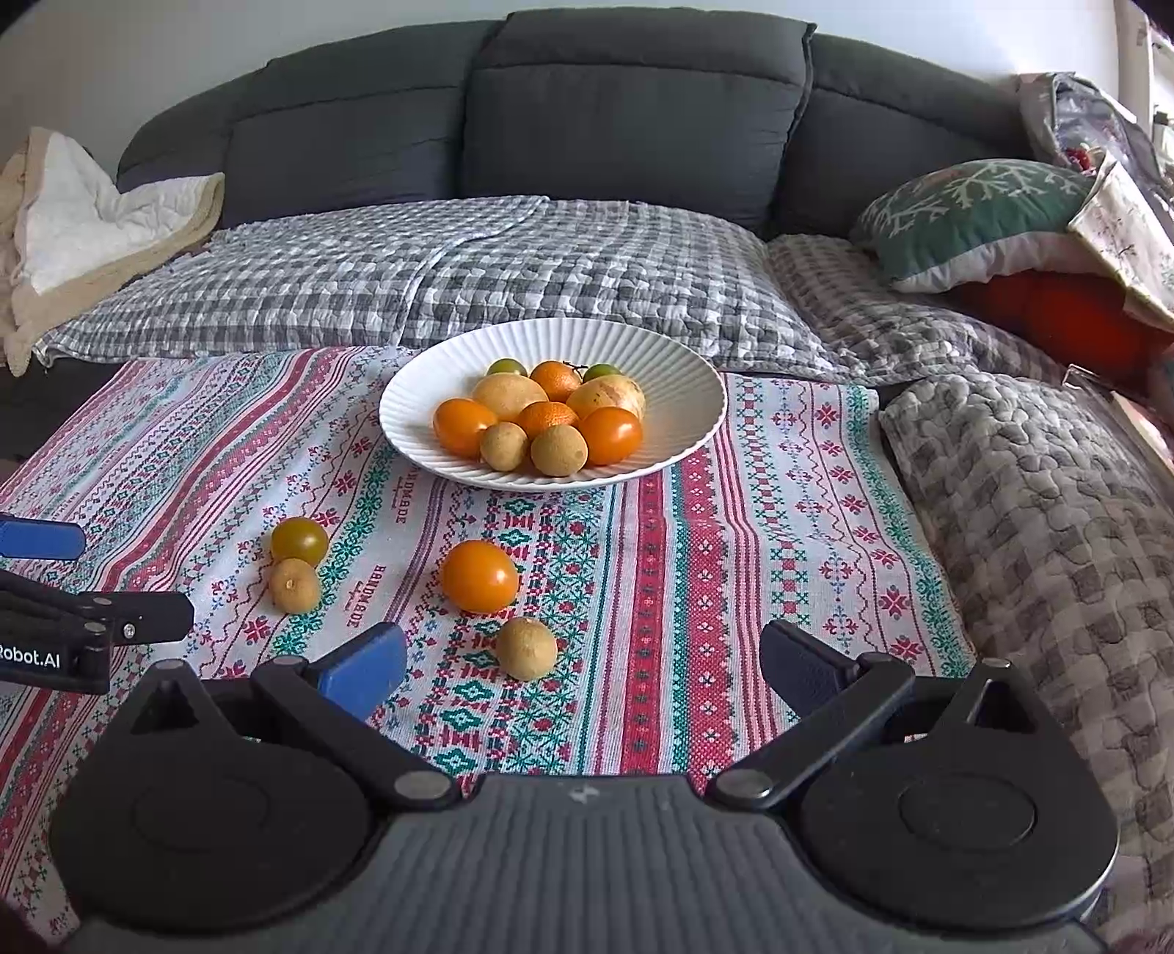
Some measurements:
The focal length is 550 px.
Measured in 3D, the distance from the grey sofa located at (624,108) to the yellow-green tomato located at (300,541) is 83.6 centimeters.
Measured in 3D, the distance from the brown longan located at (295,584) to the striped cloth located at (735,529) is 22.0 centimeters.
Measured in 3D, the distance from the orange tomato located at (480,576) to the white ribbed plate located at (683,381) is 19.7 centimeters.
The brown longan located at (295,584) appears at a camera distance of 23.3 centimeters.
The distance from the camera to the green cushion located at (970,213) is 36.5 centimeters.
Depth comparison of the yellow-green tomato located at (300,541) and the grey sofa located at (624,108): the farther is the grey sofa.
